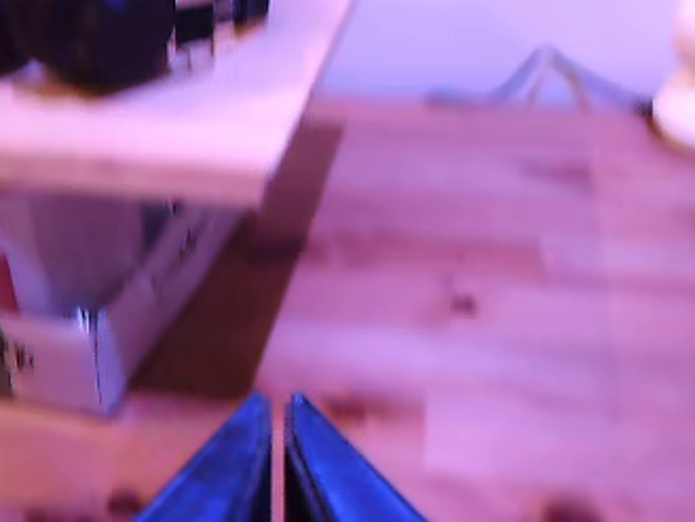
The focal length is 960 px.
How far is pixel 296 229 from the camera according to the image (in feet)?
1.89

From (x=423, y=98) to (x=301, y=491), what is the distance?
2.108ft

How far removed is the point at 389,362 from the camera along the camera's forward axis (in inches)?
18.70

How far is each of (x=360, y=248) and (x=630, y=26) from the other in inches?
10.90

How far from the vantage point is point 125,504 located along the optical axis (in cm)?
39.6

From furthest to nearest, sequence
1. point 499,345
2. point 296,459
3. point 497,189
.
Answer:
point 497,189
point 499,345
point 296,459

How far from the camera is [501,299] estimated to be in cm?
52.1

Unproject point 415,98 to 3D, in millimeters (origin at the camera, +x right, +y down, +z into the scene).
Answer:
(51, -123, 728)

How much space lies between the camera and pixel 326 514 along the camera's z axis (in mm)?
97

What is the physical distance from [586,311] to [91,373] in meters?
0.26

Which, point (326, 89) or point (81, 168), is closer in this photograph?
point (81, 168)

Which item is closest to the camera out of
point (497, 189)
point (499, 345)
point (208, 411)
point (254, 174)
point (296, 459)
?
point (296, 459)

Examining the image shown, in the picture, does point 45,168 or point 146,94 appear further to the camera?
point 146,94

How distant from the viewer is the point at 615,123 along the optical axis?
696 mm

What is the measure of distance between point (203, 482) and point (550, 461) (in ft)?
1.12

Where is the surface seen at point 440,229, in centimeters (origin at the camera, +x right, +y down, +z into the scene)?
(5.5, -1.9, 57.9)

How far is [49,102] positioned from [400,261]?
0.23m

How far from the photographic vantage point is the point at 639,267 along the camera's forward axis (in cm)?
54.7

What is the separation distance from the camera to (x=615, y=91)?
715 mm

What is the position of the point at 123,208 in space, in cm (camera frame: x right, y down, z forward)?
(-10.1, -2.4, 42.7)

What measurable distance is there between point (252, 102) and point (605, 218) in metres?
0.28

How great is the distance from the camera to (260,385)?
458 millimetres
